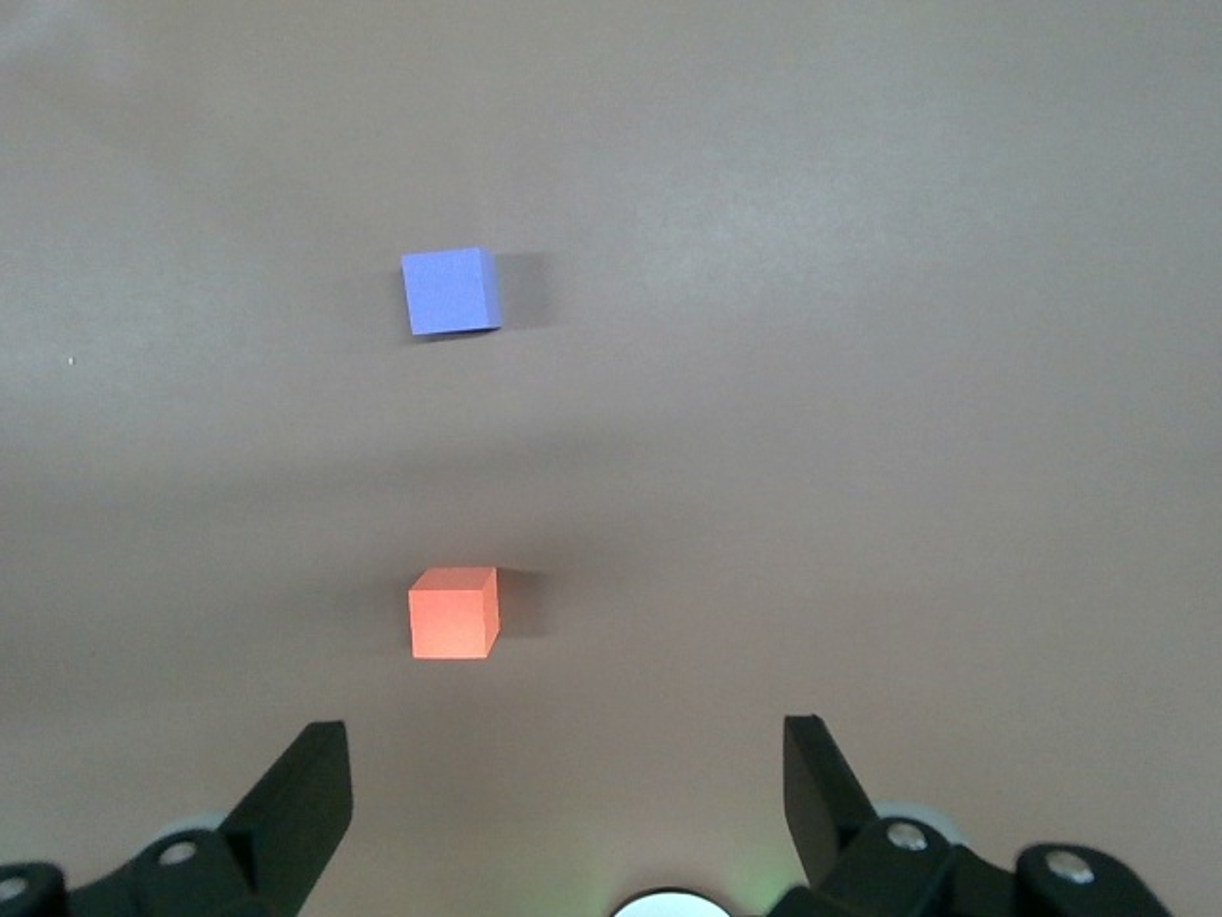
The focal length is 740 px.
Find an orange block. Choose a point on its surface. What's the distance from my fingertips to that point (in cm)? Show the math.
Where the fingertips would meet: at (567, 730), depth ≈ 16.4 cm
Orange block: at (451, 600), depth ≈ 61.0 cm
Forward = object depth - fingertip depth = 61.0 - 16.4 = 44.6 cm
Right of the fingertips ≈ -12.5 cm
Down from the fingertips ≈ 5.5 cm
Straight-line distance = √(forward² + right² + down²) = √(44.6² + (-12.5)² + 5.5²) = 46.6 cm
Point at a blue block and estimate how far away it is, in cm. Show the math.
Location: (451, 285)
Opposite edges: (407, 296), (496, 286)
Size in pixels = √((496 - 407)² + (296 - 286)²) = 90 px
Real size ≈ 6.9 cm
Depth = focal length × real size / size in pixels = 740 × 6.9 / 90 = 56.7 cm
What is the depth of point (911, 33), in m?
0.568
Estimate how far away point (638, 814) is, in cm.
71.0
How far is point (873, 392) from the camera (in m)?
0.623
